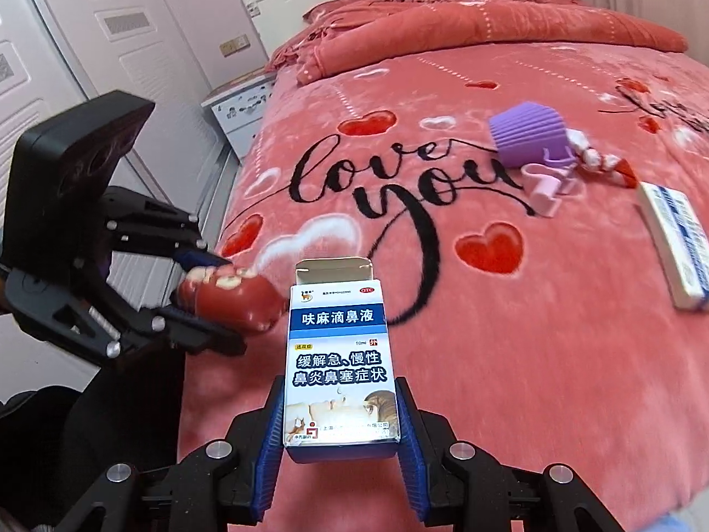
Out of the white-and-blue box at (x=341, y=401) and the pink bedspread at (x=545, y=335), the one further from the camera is the pink bedspread.
